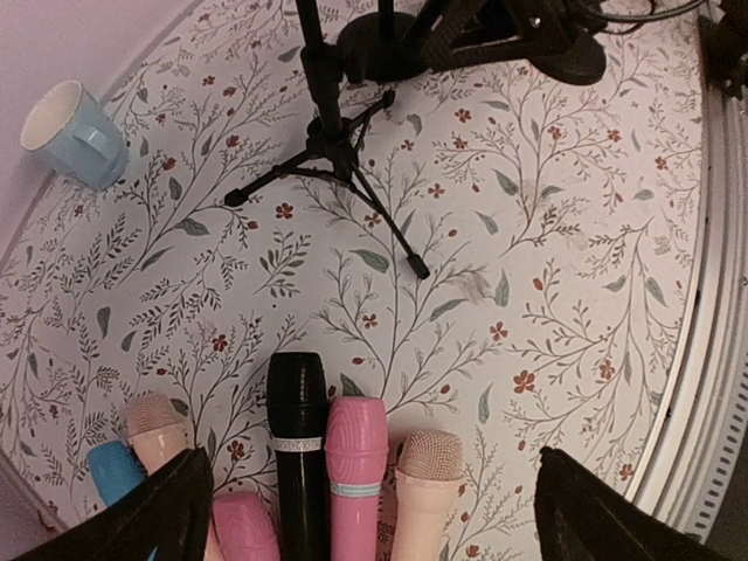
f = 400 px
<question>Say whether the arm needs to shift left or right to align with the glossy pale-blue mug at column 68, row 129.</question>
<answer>Left</answer>
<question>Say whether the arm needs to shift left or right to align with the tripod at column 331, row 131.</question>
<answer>Left</answer>
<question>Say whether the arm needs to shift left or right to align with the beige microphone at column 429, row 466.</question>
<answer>Right</answer>
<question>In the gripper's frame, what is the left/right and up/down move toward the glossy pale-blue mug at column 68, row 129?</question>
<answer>27.1cm to the left / 8.9cm up</answer>
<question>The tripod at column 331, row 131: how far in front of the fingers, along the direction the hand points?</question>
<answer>23.1cm</answer>
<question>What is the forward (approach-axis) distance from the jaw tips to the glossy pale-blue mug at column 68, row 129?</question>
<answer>23.5cm</answer>
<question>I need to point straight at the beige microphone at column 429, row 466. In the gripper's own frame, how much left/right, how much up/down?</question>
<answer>3.8cm to the right / 13.1cm down</answer>
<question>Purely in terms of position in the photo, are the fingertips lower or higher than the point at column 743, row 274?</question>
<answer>Lower</answer>
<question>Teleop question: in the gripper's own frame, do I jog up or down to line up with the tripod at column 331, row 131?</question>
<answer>Up</answer>
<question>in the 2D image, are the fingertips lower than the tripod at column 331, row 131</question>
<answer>Yes</answer>
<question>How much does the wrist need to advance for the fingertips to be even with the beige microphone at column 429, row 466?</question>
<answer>10.1cm</answer>
